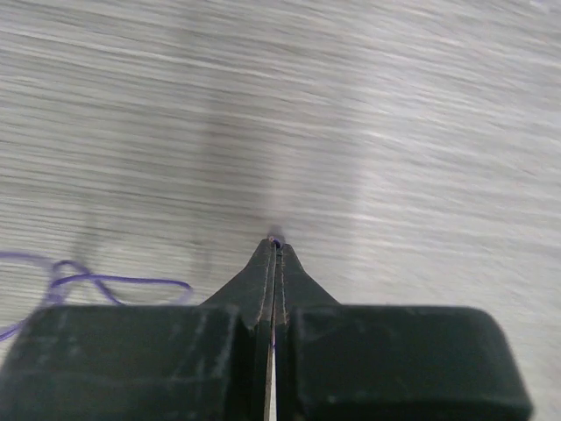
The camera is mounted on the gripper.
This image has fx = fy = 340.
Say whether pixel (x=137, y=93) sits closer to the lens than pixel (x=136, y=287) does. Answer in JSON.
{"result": true}
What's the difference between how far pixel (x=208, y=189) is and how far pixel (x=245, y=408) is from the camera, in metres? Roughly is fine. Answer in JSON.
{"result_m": 0.08}
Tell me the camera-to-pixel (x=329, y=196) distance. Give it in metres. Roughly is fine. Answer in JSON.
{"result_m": 0.15}
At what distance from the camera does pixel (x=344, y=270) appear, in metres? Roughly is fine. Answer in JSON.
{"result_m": 0.16}
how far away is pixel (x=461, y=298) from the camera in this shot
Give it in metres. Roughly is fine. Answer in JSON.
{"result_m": 0.17}
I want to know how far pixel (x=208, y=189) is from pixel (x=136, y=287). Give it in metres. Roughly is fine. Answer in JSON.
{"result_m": 0.06}
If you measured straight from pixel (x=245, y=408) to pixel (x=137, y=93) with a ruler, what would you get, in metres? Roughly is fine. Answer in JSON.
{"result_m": 0.12}
